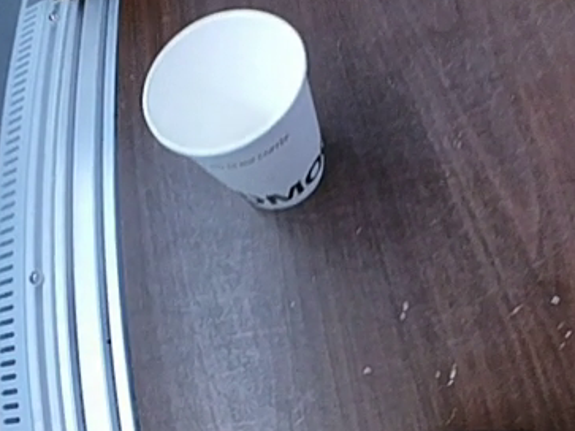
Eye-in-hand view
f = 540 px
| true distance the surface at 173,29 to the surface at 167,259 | 205 millimeters |
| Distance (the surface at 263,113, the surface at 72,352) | 227 millimeters |
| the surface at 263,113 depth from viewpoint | 257 millimeters |
